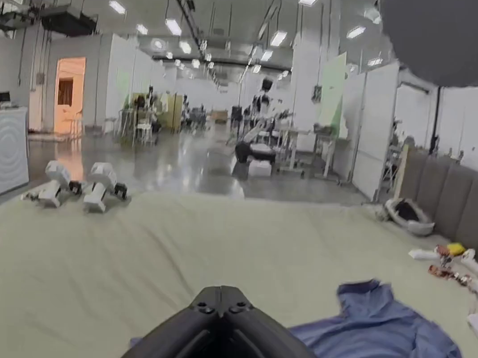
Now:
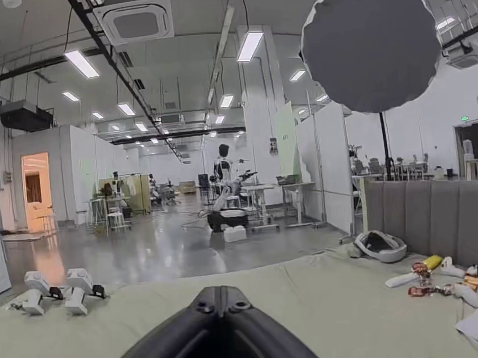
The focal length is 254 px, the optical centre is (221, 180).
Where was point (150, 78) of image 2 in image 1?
[204, 1]
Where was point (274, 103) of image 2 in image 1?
[327, 52]
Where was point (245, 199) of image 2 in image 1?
[275, 139]
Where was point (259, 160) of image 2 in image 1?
[299, 104]
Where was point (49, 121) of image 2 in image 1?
[91, 28]
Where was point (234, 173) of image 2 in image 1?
[271, 110]
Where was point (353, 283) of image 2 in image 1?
[378, 242]
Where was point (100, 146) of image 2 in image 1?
[140, 60]
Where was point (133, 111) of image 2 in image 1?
[180, 30]
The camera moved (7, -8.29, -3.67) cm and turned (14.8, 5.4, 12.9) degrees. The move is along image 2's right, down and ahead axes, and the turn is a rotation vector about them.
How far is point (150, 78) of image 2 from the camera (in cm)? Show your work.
In image 1: (204, 1)
Lens distortion: too large to triangulate
Depth by eye ≈ 829.8 cm
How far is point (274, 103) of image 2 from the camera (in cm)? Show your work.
In image 1: (327, 52)
Lens distortion: too large to triangulate
Depth by eye ≈ 655.4 cm
